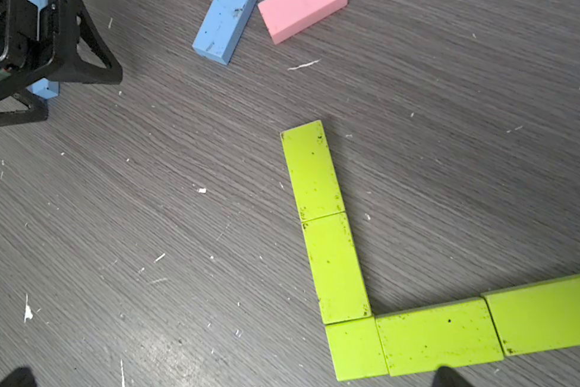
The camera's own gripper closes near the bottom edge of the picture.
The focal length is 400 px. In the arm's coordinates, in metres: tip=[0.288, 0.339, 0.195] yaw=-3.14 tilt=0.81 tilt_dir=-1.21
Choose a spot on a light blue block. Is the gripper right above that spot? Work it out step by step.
Light blue block: pixel (224, 20)
Going straight down, the gripper lands at: (336, 322)
Offset right in the picture ≈ -0.075 m
Offset up in the picture ≈ 0.205 m
Picture right, in the arm's axes = (cos(yaw), sin(yaw)) = (cos(-3.14), sin(-3.14)) = (-1.000, -0.002)
Picture up, in the arm's axes = (-sin(yaw), cos(yaw)) = (0.002, -1.000)
Move = offset right × picture right + offset up × picture up = -0.075 × (-1.000, -0.002) + 0.205 × (0.002, -1.000) = (0.075, -0.205) m
New position = tip + move = (0.288, 0.339) + (0.075, -0.205) = (0.363, 0.134) m
Distance to move = √(0.075² + (-0.205)²) = 0.218 m
Lined up (within 0.02 m)? 0.218 ≥ 0.02, so no
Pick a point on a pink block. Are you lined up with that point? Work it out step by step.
Pink block: pixel (302, 2)
Going straight down, the gripper lands at: (336, 322)
Offset right in the picture ≈ -0.013 m
Offset up in the picture ≈ 0.206 m
Picture right, in the arm's axes = (cos(yaw), sin(yaw)) = (cos(-3.14), sin(-3.14)) = (-1.000, -0.002)
Picture up, in the arm's axes = (-sin(yaw), cos(yaw)) = (0.002, -1.000)
Move = offset right × picture right + offset up × picture up = -0.013 × (-1.000, -0.002) + 0.206 × (0.002, -1.000) = (0.013, -0.206) m
New position = tip + move = (0.288, 0.339) + (0.013, -0.206) = (0.301, 0.133) m
Distance to move = √(0.013² + (-0.206)²) = 0.206 m
Lined up (within 0.02 m)? 0.206 ≥ 0.02, so no
